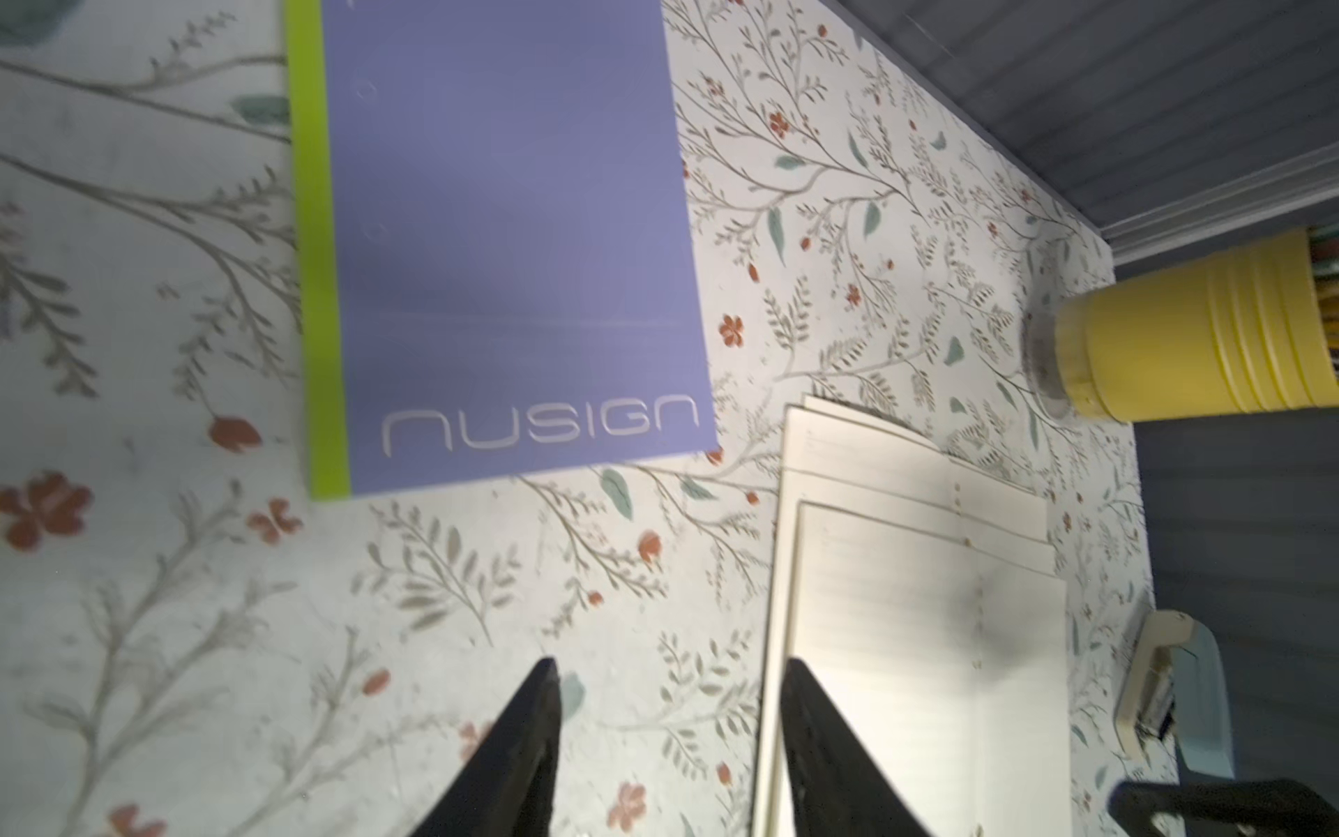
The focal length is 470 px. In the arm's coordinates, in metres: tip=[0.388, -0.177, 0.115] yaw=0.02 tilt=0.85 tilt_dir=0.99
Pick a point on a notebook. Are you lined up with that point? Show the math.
Notebook: pixel (504, 347)
Spot straight below the gripper: (530, 609)
Offset right in the picture ≈ -0.016 m
Offset up in the picture ≈ 0.091 m
Picture right, in the arm's axes = (cos(yaw), sin(yaw)) = (cos(0.02), sin(0.02)) = (1.000, 0.020)
Picture up, in the arm's axes = (-sin(yaw), cos(yaw)) = (-0.020, 1.000)
Move = offset right * picture right + offset up * picture up = -0.016 * (1.000, 0.020) + 0.091 * (-0.020, 1.000) = (-0.018, 0.091) m
Goal = tip + move = (0.388, -0.177) + (-0.018, 0.091) = (0.370, -0.086) m
Length of the move = sqrt((-0.018)^2 + 0.091^2) = 0.093 m
Lined up (within 0.02 m)? 0.093 >= 0.02, so no
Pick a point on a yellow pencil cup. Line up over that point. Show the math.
Yellow pencil cup: pixel (1201, 338)
Spot straight below the gripper: (530, 609)
Offset right in the picture ≈ 0.423 m
Offset up in the picture ≈ 0.144 m
Picture right, in the arm's axes = (cos(yaw), sin(yaw)) = (cos(0.02), sin(0.02)) = (1.000, 0.020)
Picture up, in the arm's axes = (-sin(yaw), cos(yaw)) = (-0.020, 1.000)
Move = offset right * picture right + offset up * picture up = 0.423 * (1.000, 0.020) + 0.144 * (-0.020, 1.000) = (0.420, 0.152) m
Goal = tip + move = (0.388, -0.177) + (0.420, 0.152) = (0.808, -0.025) m
Length of the move = sqrt(0.420^2 + 0.152^2) = 0.447 m
Lined up to begin with (within 0.02 m)? 0.447 >= 0.02, so no
